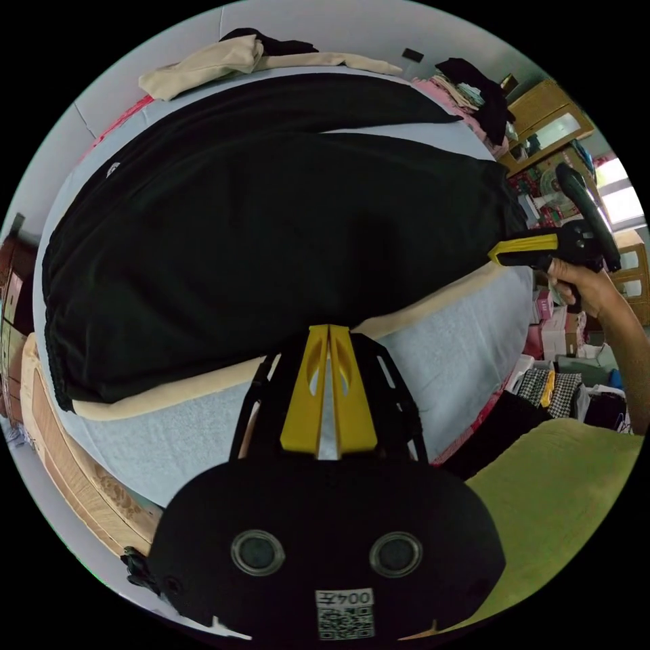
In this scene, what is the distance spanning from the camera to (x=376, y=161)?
0.172 m

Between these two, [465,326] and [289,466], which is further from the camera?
[465,326]

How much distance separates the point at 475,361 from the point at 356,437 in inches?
9.43

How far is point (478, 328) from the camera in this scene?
0.701ft

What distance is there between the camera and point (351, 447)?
61 mm

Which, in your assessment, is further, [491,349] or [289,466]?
[491,349]

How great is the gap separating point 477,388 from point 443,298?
142mm

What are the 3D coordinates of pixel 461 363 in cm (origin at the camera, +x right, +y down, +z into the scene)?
(16.8, 4.2, 20.7)

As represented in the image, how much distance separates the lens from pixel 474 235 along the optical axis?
21.1 centimetres

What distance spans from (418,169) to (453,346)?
0.239 meters

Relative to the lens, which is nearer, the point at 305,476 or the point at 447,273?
the point at 305,476

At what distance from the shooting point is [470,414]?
0.214m

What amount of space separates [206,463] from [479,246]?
44.0 cm

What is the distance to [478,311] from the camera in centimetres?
21.4

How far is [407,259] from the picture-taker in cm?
18.8

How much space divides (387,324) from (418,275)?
0.221 feet

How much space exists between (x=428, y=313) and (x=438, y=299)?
22 mm

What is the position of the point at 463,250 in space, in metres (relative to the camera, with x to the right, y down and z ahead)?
(0.180, -0.106, 0.206)

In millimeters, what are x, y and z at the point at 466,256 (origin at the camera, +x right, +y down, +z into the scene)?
(186, -100, 208)

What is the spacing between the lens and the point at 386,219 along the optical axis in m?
0.181

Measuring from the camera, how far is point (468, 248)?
0.208m
